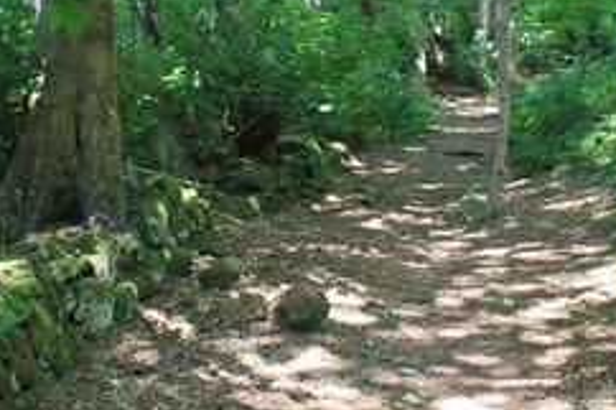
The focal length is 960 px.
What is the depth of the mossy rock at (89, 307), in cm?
577.7
